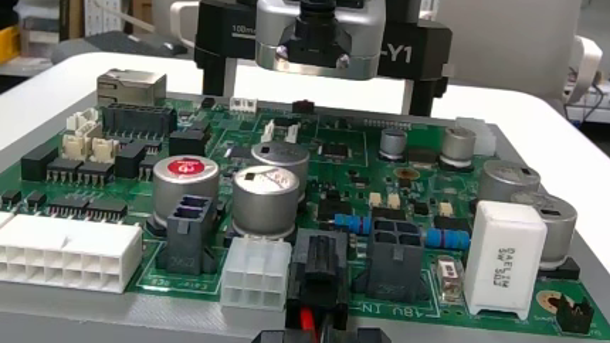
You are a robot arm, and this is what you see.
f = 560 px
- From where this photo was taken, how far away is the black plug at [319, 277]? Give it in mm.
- It's 123 mm away.
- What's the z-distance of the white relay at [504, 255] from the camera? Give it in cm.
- I'd estimate 13 cm.
